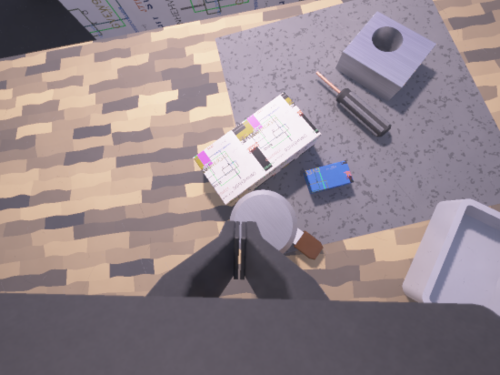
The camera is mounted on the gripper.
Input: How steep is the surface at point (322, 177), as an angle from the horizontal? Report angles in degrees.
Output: 0 deg
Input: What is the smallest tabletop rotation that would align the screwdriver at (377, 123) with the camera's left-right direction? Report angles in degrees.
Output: 48 deg
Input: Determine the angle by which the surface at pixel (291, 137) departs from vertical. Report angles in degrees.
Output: 90 deg
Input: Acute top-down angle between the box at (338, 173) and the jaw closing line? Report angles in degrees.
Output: 16 deg
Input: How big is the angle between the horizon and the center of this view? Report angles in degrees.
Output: 82 deg
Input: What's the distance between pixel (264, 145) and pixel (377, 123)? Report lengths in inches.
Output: 6 inches
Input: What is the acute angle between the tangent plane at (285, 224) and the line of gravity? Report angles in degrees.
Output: 90 deg
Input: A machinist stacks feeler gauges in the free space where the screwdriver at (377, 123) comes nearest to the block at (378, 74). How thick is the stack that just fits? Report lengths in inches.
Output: 1 inch
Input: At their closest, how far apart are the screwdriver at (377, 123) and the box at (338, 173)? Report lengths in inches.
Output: 2 inches
